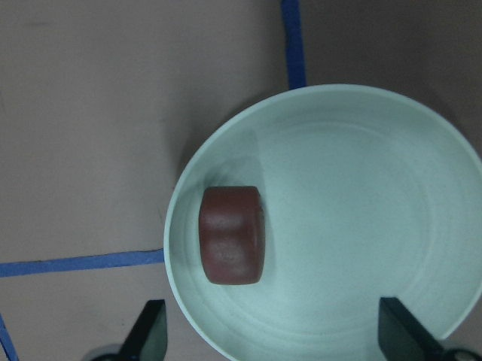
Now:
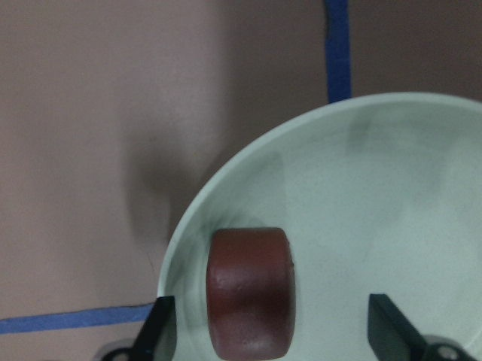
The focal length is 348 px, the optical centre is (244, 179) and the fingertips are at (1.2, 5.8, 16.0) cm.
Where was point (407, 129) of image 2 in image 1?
[348, 113]
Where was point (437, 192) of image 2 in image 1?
[375, 163]
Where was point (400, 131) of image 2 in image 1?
[343, 114]
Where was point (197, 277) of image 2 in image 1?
[194, 225]
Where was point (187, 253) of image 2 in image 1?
[186, 204]
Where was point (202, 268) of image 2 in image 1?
[197, 217]
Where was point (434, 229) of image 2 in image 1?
[376, 191]
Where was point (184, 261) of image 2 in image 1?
[184, 210]
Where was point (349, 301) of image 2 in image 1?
[313, 249]
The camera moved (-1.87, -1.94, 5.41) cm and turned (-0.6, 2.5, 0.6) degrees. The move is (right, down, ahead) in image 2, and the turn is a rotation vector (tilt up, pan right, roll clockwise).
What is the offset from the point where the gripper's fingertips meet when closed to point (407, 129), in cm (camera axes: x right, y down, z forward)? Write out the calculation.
In image 1: (348, 113)
Lens distortion: small
Corrected for the turn = (348, 113) rotated by (0.6, -2.5, -0.6) degrees = (331, 109)
Parallax in x = 331 − 407 = -76 px
Pixels from centre = 331 − 244 = 87 px
Depth = (focal length × move right − pixels from centre × move ahead) ÷ parallax = (348 × (-1.87) − 87 × 5.41) ÷ (-76) = (-650.76 − 470.67) ÷ (-76) = -1121.43 ÷ (-76) = 14.8 cm
Right of the camera = (x − centre x) × depth ÷ focal length = (407 − 244) × 14.8 ÷ 348 = 6.9 cm
Down from the camera = (y − centre y) × depth ÷ focal length = (129 − 179) × 14.8 ÷ 348 = -2.1 cm
From the fingertips = (right, down, depth) − fingertips = (6.9, -2.1, 14.8) − (1.2, 5.8, 16.0) = (5.7, -7.9, -1.2) cm
Would closing now pinch that exact spot? no
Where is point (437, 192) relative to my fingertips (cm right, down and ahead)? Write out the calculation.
In image 1: (375, 163)
Lens distortion: small
Corrected for the turn = (375, 163) rotated by (0.6, -2.5, -0.6) degrees = (358, 158)
Parallax in x = 358 − 437 = -79 px
Pixels from centre = 358 − 244 = 114 px
Depth = (focal length × move right − pixels from centre × move ahead) ÷ parallax = (348 × (-1.87) − 114 × 5.41) ÷ (-79) = (-650.76 − 616.74) ÷ (-79) = -1267.5 ÷ (-79) = 16.0 cm
Right of the camera = (x − centre x) × depth ÷ focal length = (437 − 244) × 16.0 ÷ 348 = 8.9 cm
Down from the camera = (y − centre y) × depth ÷ focal length = (192 − 179) × 16.0 ÷ 348 = 0.6 cm
From the fingertips = (right, down, depth) − fingertips = (8.9, 0.6, 16.0) − (1.2, 5.8, 16.0) = (7.7, -5.2, 0.0) cm
Would closing now pinch that exact spot? no
